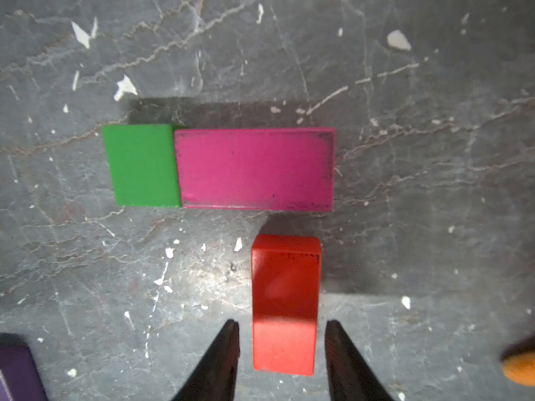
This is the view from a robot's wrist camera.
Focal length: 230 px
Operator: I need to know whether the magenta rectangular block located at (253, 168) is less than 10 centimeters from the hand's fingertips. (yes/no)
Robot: yes
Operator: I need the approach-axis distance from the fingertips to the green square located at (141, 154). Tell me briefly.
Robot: Estimated 2.3 centimeters.
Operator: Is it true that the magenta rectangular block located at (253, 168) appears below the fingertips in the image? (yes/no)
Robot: No.
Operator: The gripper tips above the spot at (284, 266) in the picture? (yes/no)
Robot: No.
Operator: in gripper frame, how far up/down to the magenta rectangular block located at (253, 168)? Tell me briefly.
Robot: You'd move 6.0 centimeters up.
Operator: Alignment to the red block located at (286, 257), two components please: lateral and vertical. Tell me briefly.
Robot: You'd go 0.1 centimeters left and 3.2 centimeters up.
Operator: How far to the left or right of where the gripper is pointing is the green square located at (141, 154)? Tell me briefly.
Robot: 5.7 centimeters left, roughly.
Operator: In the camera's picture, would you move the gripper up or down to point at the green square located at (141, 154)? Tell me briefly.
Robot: Go up.
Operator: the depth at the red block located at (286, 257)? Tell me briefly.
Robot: That's 8.5 centimeters.
